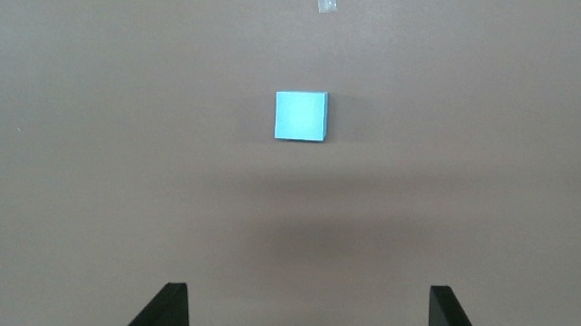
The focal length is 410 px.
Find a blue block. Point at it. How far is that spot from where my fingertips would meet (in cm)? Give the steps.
Where the fingertips would meet: at (310, 293), depth ≈ 16.4 cm
Blue block: at (301, 110), depth ≈ 52.0 cm
Forward = object depth - fingertip depth = 52.0 - 16.4 = 35.6 cm
Right of the fingertips ≈ -3.3 cm
Down from the fingertips ≈ -9.8 cm
Straight-line distance = √(forward² + right² + down²) = √(35.6² + (-3.3)² + (-9.8)²) = 37.1 cm
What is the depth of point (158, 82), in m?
0.565
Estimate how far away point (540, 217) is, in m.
0.579
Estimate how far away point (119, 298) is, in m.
0.614
